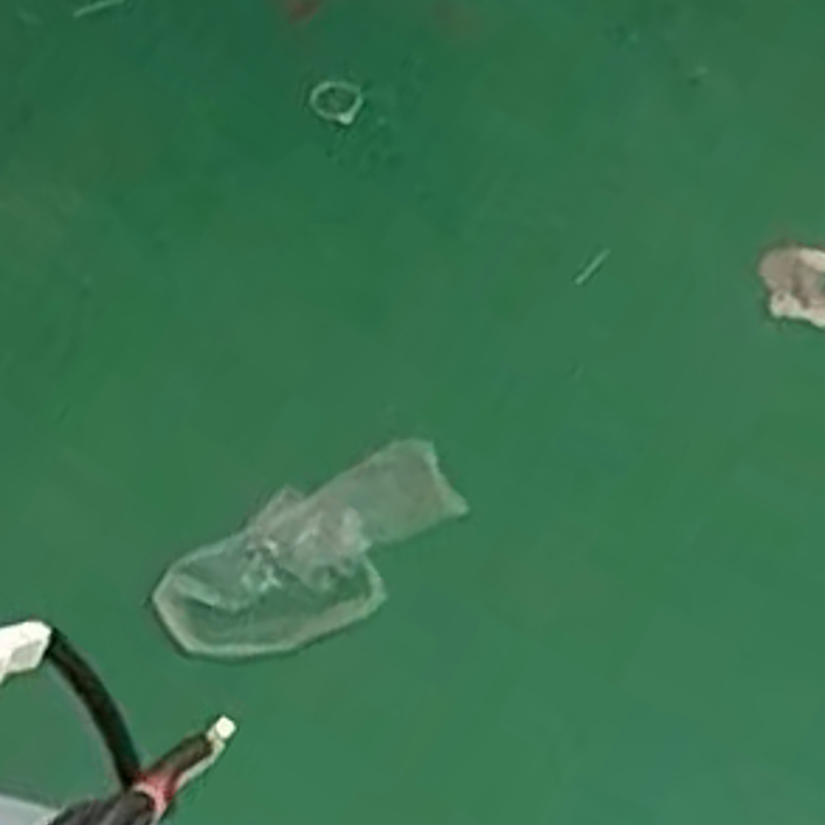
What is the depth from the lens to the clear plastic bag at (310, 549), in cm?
117.8
